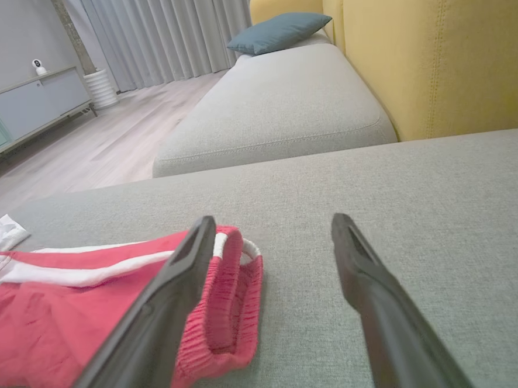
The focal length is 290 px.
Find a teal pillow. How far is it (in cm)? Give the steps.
Position in the image: (270, 36)
Edge pixels: (235, 50), (323, 14)
Size in pixels = sqrt((323 - 235)^2 + (50 - 14)^2) = 95 px
Actual size: about 52.7 cm
Depth = focal length * actual size / size in pixels = 290 * 52.7 / 95 = 160.9 cm
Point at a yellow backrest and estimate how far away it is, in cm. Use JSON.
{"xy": [480, 47], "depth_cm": 41.1}
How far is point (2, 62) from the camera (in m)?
2.327
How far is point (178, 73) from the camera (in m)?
3.678
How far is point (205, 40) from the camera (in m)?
3.427
